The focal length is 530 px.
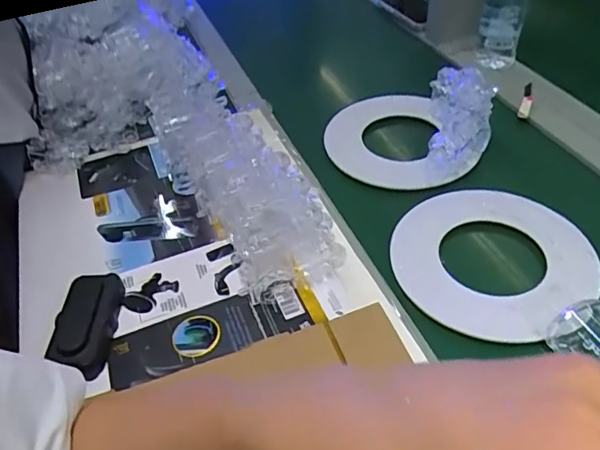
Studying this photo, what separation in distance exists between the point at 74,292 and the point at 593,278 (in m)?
0.498

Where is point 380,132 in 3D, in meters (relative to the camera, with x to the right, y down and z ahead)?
(0.108, -0.124, 0.709)

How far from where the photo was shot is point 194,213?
0.596m

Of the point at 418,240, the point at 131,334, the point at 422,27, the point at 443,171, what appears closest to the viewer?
the point at 131,334

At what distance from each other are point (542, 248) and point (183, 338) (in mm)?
360

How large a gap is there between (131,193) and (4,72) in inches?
7.19

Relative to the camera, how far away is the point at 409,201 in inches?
23.33

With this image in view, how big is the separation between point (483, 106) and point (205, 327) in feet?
1.264

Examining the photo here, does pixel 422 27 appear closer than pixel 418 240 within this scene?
No

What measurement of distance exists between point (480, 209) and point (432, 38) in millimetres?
378

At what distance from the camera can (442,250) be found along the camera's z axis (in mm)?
540

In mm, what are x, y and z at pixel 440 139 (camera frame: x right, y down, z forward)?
(155, -94, 584)

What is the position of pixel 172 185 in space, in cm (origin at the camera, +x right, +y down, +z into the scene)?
(-15.5, -4.8, 64.2)

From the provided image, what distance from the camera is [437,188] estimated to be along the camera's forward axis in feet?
1.998

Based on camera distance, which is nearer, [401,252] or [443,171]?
[401,252]

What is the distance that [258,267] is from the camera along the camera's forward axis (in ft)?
1.573

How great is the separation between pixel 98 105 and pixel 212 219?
0.257 m

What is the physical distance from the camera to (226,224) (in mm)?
570

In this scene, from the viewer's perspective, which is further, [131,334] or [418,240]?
[418,240]

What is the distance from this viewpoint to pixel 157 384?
1.057 ft

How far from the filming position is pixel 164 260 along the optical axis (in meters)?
0.548

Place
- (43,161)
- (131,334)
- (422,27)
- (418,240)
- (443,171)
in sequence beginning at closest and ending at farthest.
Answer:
1. (131,334)
2. (418,240)
3. (443,171)
4. (43,161)
5. (422,27)

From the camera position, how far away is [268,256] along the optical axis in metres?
0.471
